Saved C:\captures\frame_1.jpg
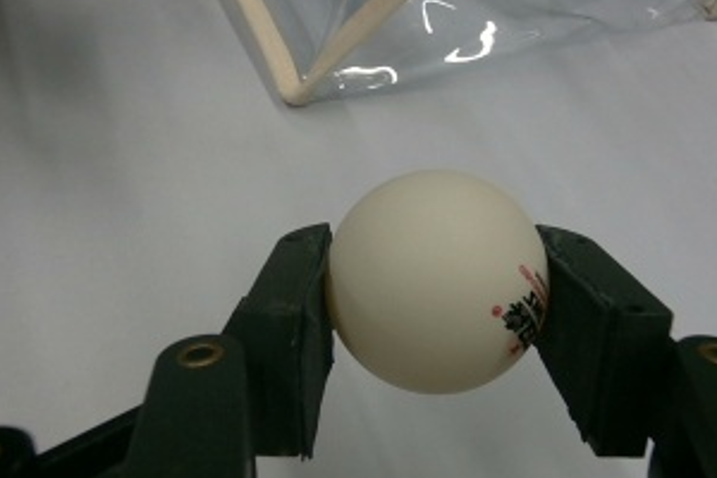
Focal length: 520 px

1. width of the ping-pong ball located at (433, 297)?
32 mm
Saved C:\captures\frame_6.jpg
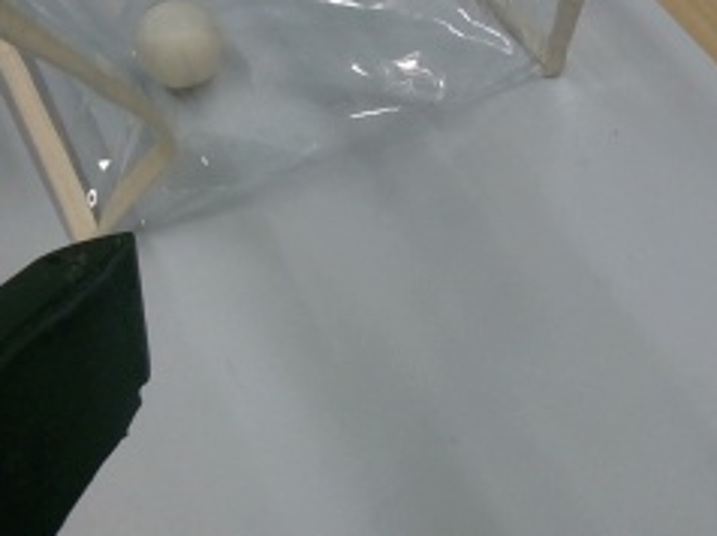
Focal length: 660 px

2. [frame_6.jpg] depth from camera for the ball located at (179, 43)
306 mm
